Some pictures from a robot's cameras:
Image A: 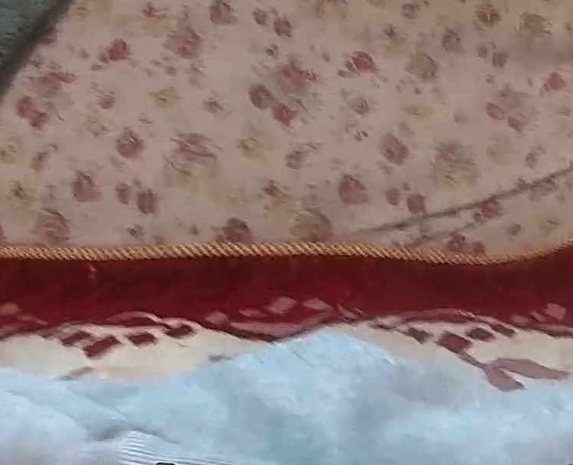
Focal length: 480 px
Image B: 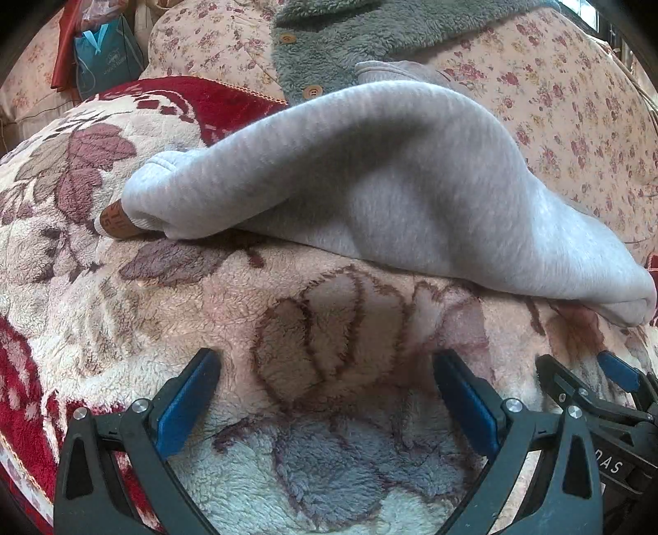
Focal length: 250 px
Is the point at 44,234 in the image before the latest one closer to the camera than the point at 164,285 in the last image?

No.

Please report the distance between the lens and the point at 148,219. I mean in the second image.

About 114 millimeters.

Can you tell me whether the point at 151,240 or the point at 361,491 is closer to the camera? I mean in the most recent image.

The point at 361,491.

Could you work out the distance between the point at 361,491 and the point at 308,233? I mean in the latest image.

About 136 millimeters.

